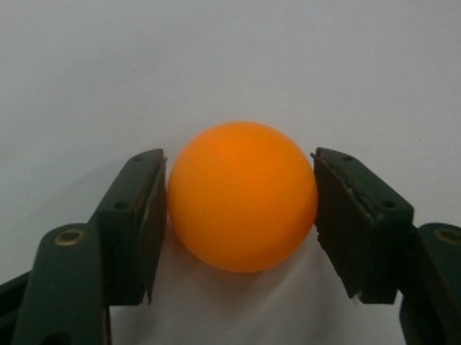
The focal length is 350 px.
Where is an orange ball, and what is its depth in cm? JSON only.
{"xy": [241, 198], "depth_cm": 6.9}
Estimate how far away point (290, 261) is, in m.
0.109
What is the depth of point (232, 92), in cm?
13.8
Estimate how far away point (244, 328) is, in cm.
9.9
